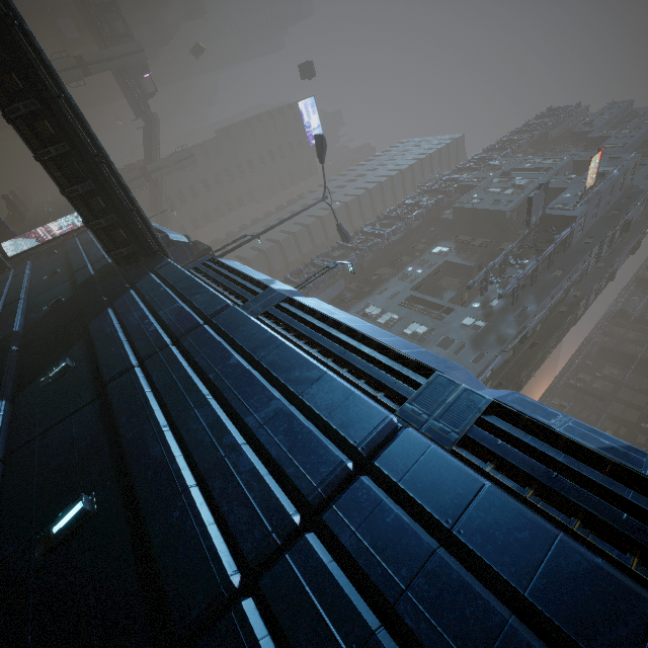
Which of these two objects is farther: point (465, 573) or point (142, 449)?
point (142, 449)

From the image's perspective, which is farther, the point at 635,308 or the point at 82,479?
the point at 635,308

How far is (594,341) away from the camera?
165 feet

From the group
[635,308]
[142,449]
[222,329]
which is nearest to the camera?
[142,449]

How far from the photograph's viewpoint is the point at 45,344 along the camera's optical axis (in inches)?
430

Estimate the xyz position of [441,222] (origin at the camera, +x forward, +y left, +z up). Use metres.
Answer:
(39.00, -14.20, 12.25)

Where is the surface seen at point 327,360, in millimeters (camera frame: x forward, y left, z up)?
(6832, -75, -779)

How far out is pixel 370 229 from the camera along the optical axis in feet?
129

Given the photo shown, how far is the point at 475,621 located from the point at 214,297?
8868 millimetres

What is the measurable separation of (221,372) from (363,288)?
28.6 meters

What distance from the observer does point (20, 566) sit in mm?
4867

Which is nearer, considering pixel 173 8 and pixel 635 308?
pixel 635 308

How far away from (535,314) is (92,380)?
2826cm

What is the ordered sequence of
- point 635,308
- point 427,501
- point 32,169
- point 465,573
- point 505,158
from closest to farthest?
point 465,573 < point 427,501 < point 505,158 < point 635,308 < point 32,169

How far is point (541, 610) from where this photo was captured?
289 centimetres

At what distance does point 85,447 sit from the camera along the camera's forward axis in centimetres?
649

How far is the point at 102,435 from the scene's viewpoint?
6605 millimetres

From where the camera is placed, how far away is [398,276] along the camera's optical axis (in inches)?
1346

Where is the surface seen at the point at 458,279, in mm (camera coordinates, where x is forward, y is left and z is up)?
(33469, -13858, 4550)

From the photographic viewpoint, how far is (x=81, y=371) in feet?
29.1

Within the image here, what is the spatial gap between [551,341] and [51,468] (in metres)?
35.3

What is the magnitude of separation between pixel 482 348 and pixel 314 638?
23576 millimetres

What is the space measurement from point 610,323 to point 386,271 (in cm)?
4299
